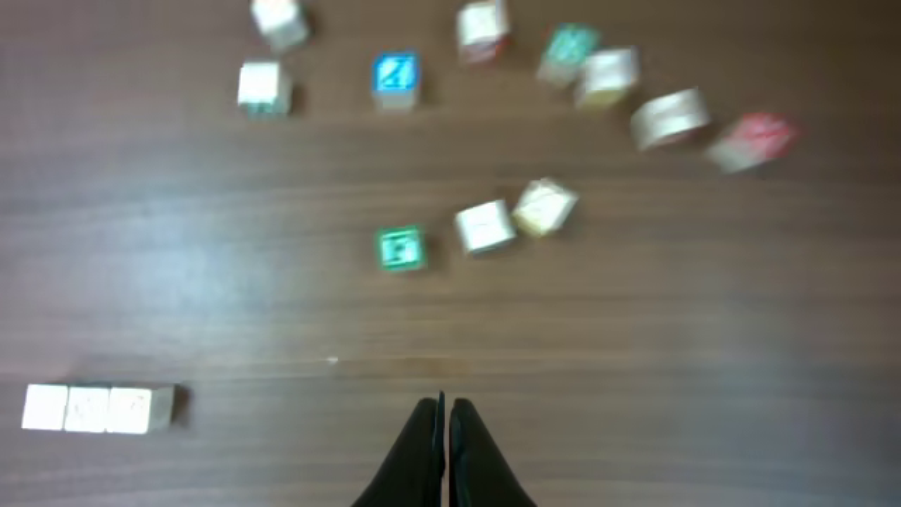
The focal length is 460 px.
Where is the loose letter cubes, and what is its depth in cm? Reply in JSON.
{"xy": [484, 224], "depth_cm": 33.6}
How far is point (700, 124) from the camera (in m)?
0.377
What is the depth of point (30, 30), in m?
0.395
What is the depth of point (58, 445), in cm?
34.4
